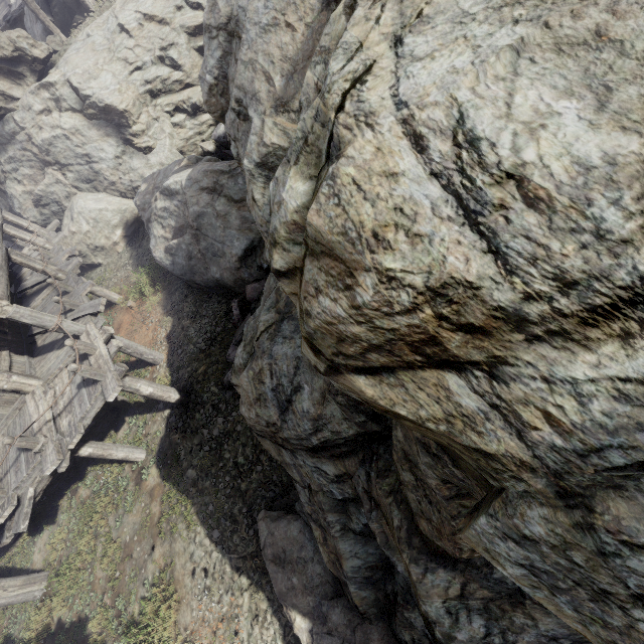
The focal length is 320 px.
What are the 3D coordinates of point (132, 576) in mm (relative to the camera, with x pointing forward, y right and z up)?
(8484, -4998, -6695)

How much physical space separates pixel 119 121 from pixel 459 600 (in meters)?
18.6

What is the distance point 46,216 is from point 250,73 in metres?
19.3

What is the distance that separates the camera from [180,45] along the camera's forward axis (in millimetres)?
13516

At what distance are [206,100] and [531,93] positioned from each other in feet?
20.9

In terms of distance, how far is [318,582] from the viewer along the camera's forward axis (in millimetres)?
5781

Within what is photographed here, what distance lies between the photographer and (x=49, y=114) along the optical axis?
1399 centimetres

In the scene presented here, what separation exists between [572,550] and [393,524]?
273cm

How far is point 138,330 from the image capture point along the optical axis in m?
12.6

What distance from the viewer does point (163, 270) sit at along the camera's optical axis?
13078mm

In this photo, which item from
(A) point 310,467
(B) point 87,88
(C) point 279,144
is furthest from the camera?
(B) point 87,88

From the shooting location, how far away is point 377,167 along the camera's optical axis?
113 cm

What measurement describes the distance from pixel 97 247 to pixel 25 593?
1315 centimetres

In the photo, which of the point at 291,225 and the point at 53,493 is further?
the point at 53,493

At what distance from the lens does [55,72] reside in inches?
522

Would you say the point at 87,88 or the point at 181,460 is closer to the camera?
the point at 181,460

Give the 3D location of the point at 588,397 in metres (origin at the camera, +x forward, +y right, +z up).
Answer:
(1.06, 0.87, -0.25)

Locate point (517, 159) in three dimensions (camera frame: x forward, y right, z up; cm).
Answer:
(93, 57, 47)

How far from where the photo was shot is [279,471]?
772 cm

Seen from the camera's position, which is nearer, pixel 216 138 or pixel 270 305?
pixel 270 305

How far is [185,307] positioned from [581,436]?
1231 cm

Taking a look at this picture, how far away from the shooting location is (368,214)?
1141 mm

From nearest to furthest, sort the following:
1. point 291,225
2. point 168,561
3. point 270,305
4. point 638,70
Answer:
point 638,70, point 291,225, point 270,305, point 168,561
